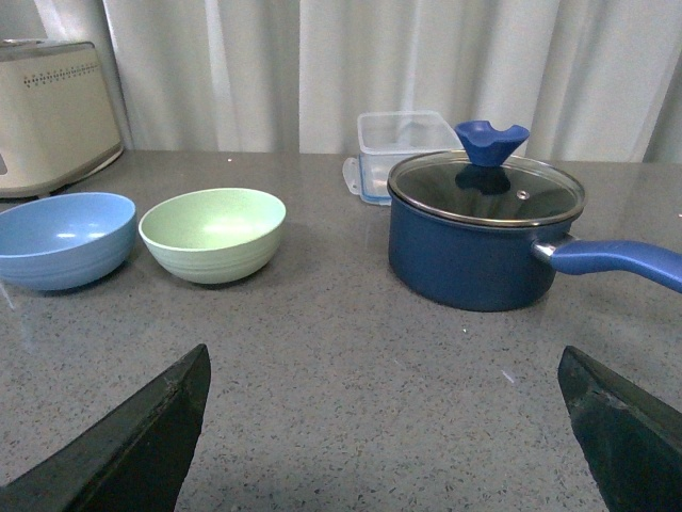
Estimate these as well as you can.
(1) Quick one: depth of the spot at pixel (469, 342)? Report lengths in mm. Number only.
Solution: 331
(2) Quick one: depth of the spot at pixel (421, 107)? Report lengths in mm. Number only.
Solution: 708
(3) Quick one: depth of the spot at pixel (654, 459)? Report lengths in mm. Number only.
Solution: 74
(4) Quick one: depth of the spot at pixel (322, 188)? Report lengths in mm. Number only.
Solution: 609
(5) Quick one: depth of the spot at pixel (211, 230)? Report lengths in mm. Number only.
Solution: 454
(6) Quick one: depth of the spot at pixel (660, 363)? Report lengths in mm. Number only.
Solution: 314
